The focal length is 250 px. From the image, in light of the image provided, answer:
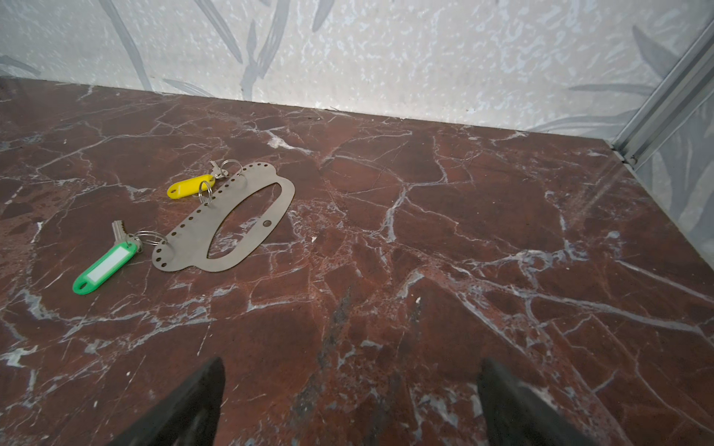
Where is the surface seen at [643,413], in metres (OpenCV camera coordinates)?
(0.176, 0.105, 0.149)

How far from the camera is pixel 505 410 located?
7.6cm

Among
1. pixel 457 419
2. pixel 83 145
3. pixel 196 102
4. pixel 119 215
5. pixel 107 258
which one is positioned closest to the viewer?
pixel 457 419

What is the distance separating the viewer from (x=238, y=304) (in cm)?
19.1

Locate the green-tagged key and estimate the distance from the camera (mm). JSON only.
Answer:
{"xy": [106, 266], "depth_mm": 207}

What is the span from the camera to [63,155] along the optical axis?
31.4cm

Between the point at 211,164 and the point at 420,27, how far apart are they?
1.053 ft

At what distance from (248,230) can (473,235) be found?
0.212 metres

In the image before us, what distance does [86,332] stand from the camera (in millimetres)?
177

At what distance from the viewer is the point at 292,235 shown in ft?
0.767

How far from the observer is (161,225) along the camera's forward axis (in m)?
0.241

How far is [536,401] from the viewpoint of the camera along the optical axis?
7.0 centimetres

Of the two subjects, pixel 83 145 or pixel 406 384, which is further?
pixel 83 145

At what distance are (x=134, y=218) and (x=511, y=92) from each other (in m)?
0.496

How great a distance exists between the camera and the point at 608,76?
0.332 m

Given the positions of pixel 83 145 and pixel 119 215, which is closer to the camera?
pixel 119 215

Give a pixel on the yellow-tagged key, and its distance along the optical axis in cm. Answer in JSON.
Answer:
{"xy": [190, 185], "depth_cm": 26.7}

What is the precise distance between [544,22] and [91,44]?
0.713m

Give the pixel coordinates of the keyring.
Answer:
(185, 253)

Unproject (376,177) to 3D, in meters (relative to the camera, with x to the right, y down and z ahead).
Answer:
(0.033, -0.051, 0.289)
